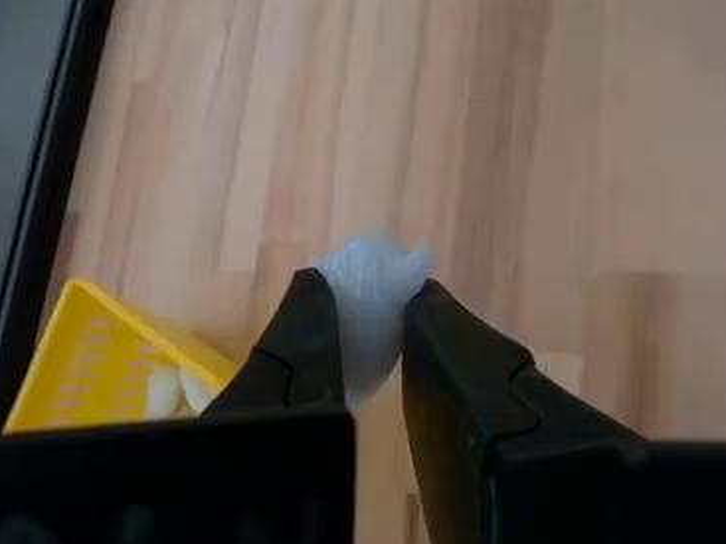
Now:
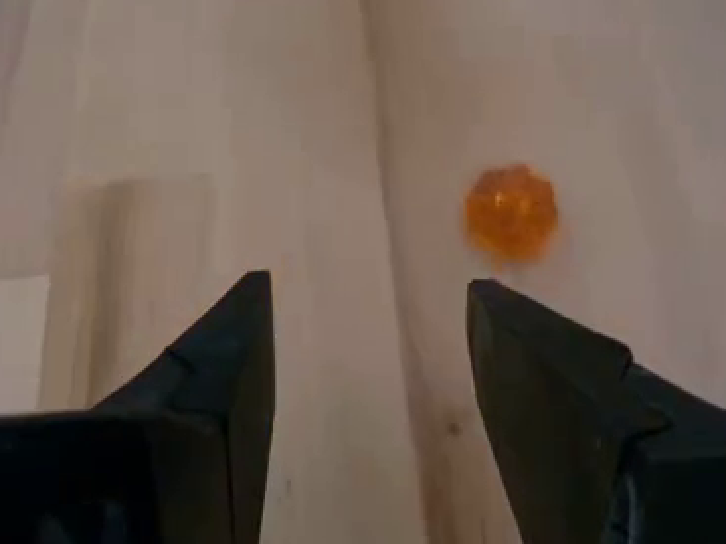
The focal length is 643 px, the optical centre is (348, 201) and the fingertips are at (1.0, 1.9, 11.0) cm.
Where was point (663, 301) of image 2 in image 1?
out of view
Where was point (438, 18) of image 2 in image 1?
out of view
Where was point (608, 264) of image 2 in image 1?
out of view
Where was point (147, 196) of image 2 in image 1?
[683, 292]
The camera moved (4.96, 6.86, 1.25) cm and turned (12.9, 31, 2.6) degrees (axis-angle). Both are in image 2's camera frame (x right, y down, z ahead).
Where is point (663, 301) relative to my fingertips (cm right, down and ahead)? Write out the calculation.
In image 1: out of view, so can't triangulate
Depth: about 15.3 cm
Right of the camera = (x - centre x) * depth / focal length = (663 - 348) * 15.3 / 643 = 7.5 cm
Down from the camera = (y - centre y) * depth / focal length = (301 - 201) * 15.3 / 643 = 2.4 cm
Offset = (right, down, depth) - fingertips = (7.5, 2.4, 15.3) - (1.0, 1.9, 11.0) = (6.5, 0.5, 4.3) cm
Would the fingertips close on that exact spot? no
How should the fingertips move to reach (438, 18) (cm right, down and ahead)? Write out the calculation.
In image 1: out of view, so can't triangulate
Depth: about 19.6 cm
Right of the camera = (x - centre x) * depth / focal length = (438 - 348) * 19.6 / 643 = 2.7 cm
Down from the camera = (y - centre y) * depth / focal length = (18 - 201) * 19.6 / 643 = -5.6 cm
Offset = (right, down, depth) - fingertips = (2.7, -5.6, 19.6) - (1.0, 1.9, 11.0) = (1.7, -7.5, 8.6) cm
Would the fingertips close on that exact spot? no
